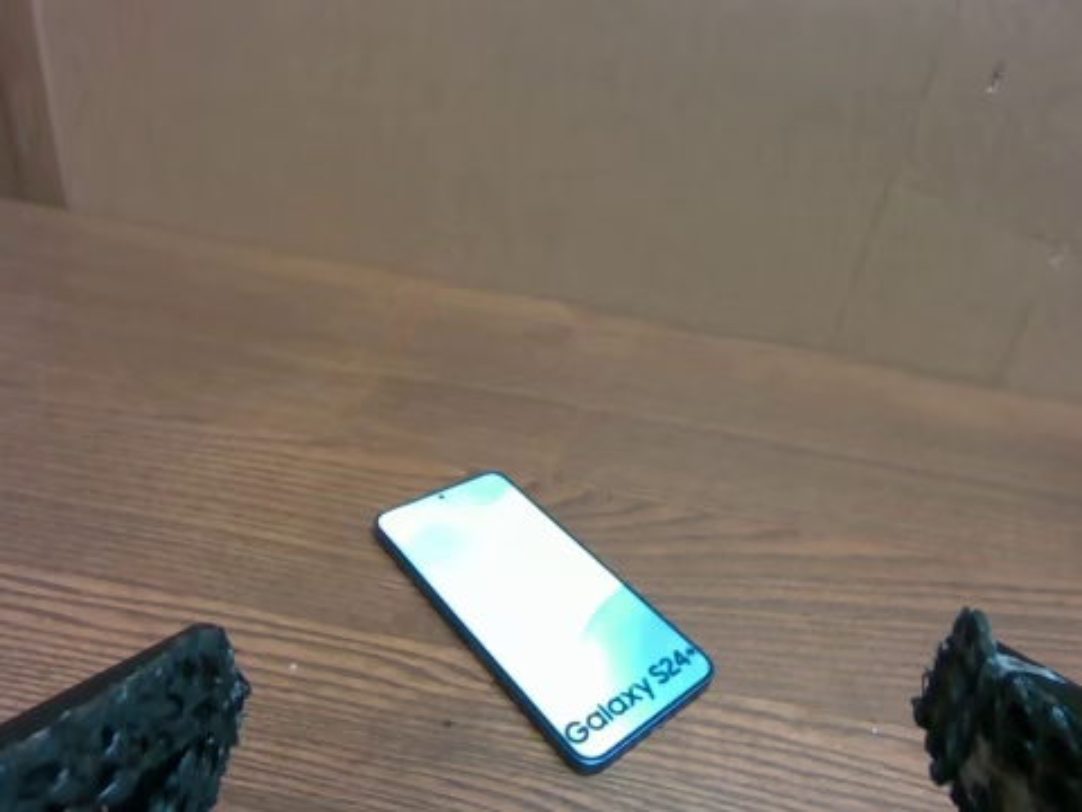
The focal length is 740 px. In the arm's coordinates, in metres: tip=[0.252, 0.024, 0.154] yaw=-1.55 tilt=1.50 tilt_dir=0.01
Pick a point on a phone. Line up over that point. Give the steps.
Phone: at (587, 655)
Spot straight below the gripper: below the image
Offset right in the image: about 0.025 m
Offset up in the image: about 0.142 m
Image right, in the arm's axes = (cos(yaw), sin(yaw)) = (cos(-1.55), sin(-1.55)) = (0.021, -1.000)
Image up, in the arm's axes = (-sin(yaw), cos(yaw)) = (1.000, 0.021)
Move = offset right * image right + offset up * image up = 0.025 * (0.021, -1.000) + 0.142 * (1.000, 0.021) = (0.143, -0.022) m
New position = tip + move = (0.252, 0.024) + (0.143, -0.022) = (0.395, 0.002) m
Length of the move = sqrt(0.143^2 + (-0.022)^2) = 0.145 m
Lined up before the move (within 0.02 m)? 0.145 >= 0.02, so no
